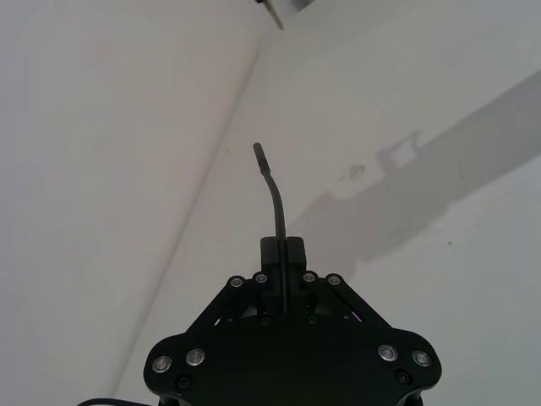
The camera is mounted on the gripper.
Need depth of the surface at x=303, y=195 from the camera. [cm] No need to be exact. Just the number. 37
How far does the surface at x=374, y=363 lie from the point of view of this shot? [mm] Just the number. 98
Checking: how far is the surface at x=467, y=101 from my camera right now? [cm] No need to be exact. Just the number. 31
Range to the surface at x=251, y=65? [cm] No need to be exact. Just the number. 78
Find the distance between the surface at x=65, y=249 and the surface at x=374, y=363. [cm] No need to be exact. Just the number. 42
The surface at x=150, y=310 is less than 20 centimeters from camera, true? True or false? False
